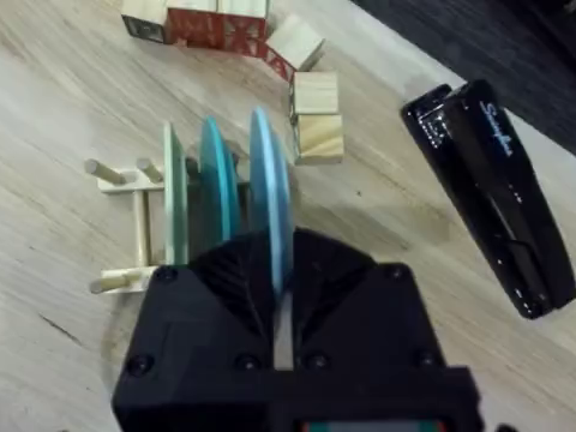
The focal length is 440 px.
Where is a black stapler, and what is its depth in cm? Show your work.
Pixel: (490, 191)
Endpoints: (438, 88), (567, 303)
Apparent size = √((567 - 438)² + (303 - 88)²) = 251 px
Physical size ≈ 17.4 cm
Depth = focal length · physical size / apparent size = 440 · 17.4 / 251 = 30.5 cm
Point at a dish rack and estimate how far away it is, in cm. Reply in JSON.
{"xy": [142, 228], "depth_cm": 30.2}
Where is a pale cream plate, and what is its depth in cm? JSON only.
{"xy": [172, 180], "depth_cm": 20.7}
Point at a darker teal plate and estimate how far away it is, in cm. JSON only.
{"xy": [216, 174], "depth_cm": 21.6}
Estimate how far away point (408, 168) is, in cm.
33.2
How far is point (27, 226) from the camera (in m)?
0.30
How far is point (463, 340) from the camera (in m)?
0.32
